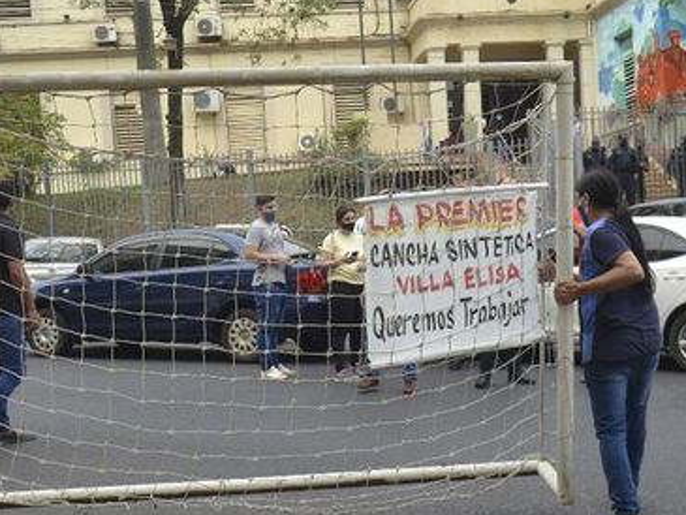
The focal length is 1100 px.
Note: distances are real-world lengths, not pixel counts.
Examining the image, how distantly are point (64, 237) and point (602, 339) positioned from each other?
4194 millimetres

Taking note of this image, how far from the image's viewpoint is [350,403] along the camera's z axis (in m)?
7.98

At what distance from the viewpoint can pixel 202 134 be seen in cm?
1621

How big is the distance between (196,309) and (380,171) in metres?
4.87

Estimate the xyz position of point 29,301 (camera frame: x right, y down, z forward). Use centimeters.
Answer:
(-210, 30, 730)

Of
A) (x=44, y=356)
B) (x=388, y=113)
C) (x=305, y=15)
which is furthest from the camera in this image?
(x=305, y=15)

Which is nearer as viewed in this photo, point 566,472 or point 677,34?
point 566,472

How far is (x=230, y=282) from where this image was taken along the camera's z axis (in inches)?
389

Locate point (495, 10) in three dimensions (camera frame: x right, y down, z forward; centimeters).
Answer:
(413, -672, 3007)

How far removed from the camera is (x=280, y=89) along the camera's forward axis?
6321 millimetres

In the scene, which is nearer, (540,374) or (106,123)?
(540,374)

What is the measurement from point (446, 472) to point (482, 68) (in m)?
2.03

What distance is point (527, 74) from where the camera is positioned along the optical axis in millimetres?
5299

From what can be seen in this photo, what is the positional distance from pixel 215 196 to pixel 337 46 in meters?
27.3

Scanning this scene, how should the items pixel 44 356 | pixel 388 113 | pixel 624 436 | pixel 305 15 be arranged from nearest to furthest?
pixel 624 436, pixel 388 113, pixel 44 356, pixel 305 15

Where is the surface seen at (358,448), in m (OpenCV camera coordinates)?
(0.10, 1.23, 7.07)

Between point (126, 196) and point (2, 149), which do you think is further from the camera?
point (2, 149)

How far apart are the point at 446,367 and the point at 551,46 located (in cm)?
2411

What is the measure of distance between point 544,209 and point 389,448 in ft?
6.90

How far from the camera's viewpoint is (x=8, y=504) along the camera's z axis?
5.26 m

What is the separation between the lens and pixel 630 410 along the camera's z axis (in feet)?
17.7

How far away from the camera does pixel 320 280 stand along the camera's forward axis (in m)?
8.45

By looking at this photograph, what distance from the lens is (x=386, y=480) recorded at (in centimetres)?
555
